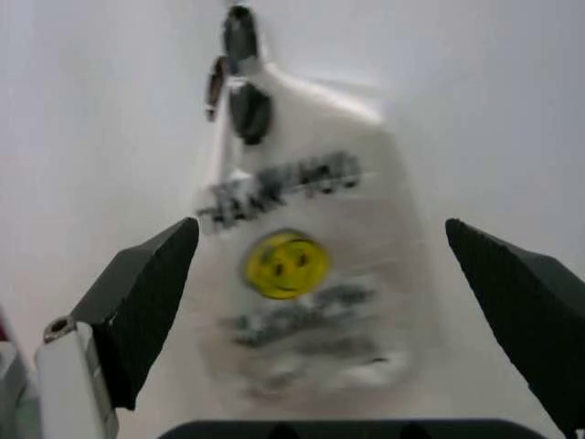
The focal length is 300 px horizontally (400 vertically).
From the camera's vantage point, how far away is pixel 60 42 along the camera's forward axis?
469 millimetres

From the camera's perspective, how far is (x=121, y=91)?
45.8 cm

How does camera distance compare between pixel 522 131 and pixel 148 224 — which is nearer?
pixel 522 131

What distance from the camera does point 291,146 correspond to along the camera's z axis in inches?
15.05

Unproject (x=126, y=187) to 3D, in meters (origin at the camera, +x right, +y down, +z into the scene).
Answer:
(-0.277, -0.043, 0.503)

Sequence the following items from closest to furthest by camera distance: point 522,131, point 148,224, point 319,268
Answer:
point 522,131
point 319,268
point 148,224

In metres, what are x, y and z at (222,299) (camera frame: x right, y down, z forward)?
(-0.096, 0.084, 0.428)

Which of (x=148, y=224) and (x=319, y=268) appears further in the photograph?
(x=148, y=224)

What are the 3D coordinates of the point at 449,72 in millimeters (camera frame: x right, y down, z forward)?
(175, -122, 322)

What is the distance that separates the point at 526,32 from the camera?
29.4 centimetres

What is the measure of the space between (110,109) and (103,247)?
0.659 feet

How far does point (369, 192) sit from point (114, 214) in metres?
0.441

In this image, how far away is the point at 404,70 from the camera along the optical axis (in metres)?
0.335

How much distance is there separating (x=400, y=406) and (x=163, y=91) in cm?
50.2

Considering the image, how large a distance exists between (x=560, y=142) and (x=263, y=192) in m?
0.335

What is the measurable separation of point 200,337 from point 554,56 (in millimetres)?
506

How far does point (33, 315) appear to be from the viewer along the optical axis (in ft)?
2.255

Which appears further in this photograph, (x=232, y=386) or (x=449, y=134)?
(x=232, y=386)

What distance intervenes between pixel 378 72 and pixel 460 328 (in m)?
0.269

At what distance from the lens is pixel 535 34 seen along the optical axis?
293 mm

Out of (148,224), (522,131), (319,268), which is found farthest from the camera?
(148,224)

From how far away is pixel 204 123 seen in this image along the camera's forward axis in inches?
16.87

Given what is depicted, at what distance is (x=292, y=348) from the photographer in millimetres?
430
